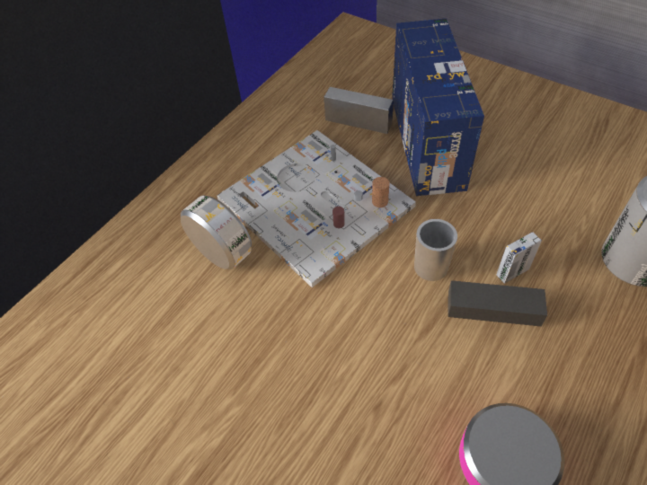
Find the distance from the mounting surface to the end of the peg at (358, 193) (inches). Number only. 0.3
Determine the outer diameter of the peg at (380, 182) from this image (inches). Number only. 0.8
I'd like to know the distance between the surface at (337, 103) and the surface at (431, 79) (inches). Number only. 6.2
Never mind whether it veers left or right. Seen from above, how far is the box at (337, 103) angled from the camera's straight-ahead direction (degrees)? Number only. 65
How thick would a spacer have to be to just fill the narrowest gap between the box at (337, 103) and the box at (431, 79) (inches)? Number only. 0.3
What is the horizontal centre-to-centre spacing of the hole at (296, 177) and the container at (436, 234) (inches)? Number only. 8.3
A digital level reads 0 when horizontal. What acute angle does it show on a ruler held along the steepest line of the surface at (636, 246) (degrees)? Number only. 90
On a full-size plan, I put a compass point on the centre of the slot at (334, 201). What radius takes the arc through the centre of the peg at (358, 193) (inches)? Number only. 1.2
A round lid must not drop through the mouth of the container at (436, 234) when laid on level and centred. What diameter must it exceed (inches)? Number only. 1.4
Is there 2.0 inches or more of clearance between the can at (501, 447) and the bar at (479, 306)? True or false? true
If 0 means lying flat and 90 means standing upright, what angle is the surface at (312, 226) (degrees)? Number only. 0
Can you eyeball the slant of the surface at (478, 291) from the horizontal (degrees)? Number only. 0
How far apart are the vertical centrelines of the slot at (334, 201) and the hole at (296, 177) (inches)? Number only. 2.6
